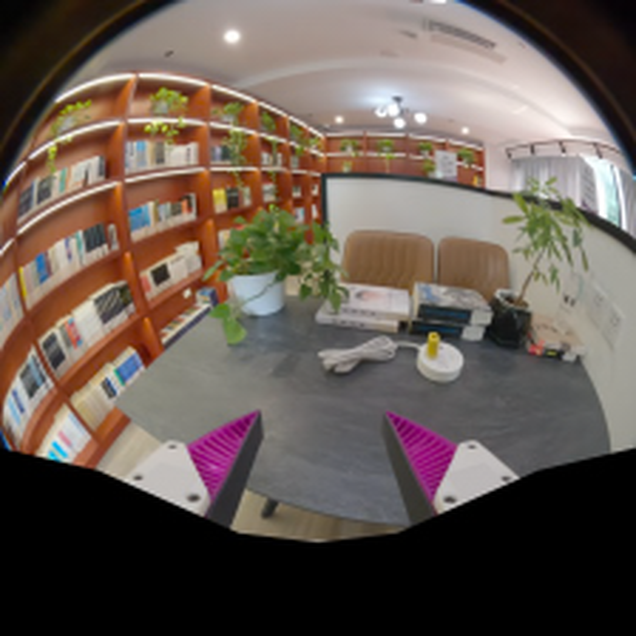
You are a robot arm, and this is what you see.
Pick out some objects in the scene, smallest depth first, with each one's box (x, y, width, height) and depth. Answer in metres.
1. white round power strip: [417, 344, 46, 39], 0.436 m
2. yellow cylindrical object: [426, 332, 14, 26], 0.446 m
3. black plant pot: [486, 290, 45, 59], 0.476 m
4. white coiled cable: [318, 335, 102, 37], 0.511 m
5. book: [412, 281, 79, 46], 0.533 m
6. green plant: [202, 204, 144, 140], 0.576 m
7. book: [315, 301, 85, 31], 0.648 m
8. book: [341, 284, 68, 37], 0.654 m
9. white plant pot: [227, 273, 57, 42], 0.696 m
10. brown leather chair: [437, 238, 74, 63], 0.996 m
11. brown leather chair: [344, 230, 90, 62], 1.061 m
12. green plant: [261, 111, 14, 22], 2.201 m
13. green plant: [457, 148, 20, 20], 3.236 m

